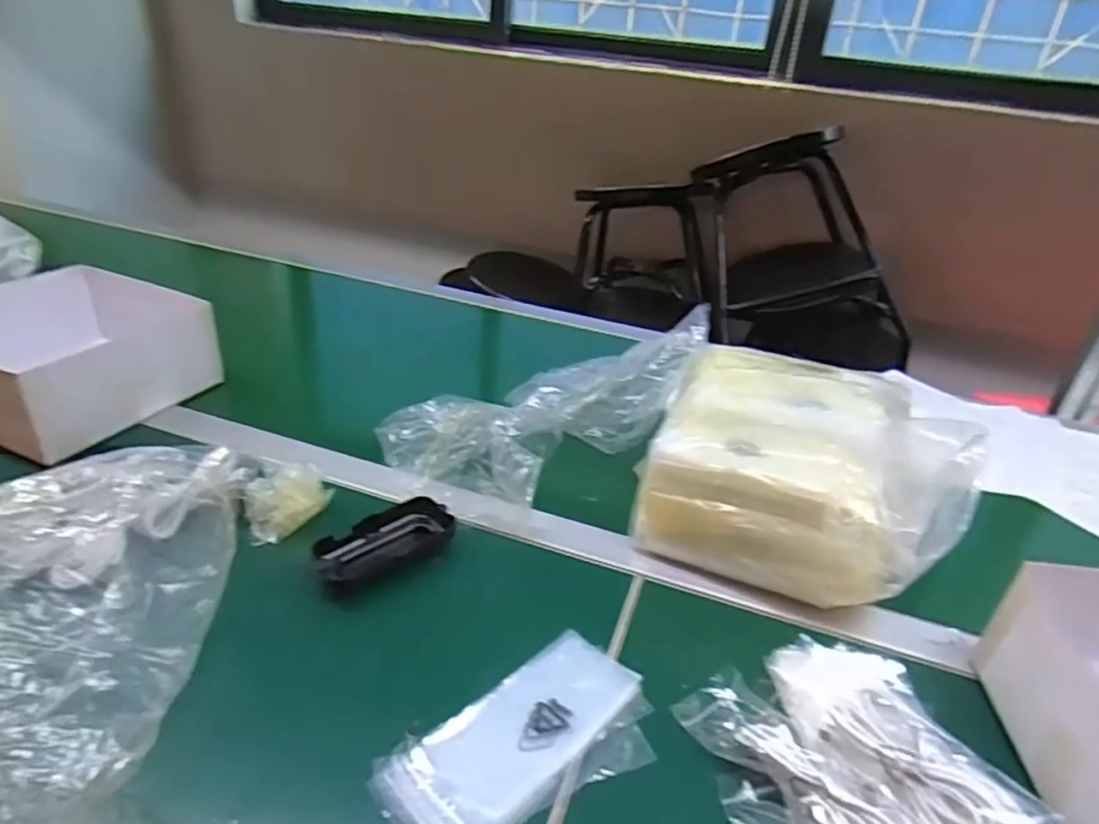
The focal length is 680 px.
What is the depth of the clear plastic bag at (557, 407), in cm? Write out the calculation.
Endpoints: (383, 457), (706, 345)
Real size ≈ 33.7 cm
Apparent size = √((706 − 383)² + (457 − 345)²) = 342 px
Distance = focal length × real size ÷ apparent size = 680 × 33.7 ÷ 342 = 67.0 cm
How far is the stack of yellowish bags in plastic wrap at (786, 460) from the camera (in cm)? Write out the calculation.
Endpoints: (658, 427), (968, 527)
Real size ≈ 28.0 cm
Apparent size = √((968 − 658)² + (527 − 427)²) = 326 px
Distance = focal length × real size ÷ apparent size = 680 × 28.0 ÷ 326 = 58.4 cm
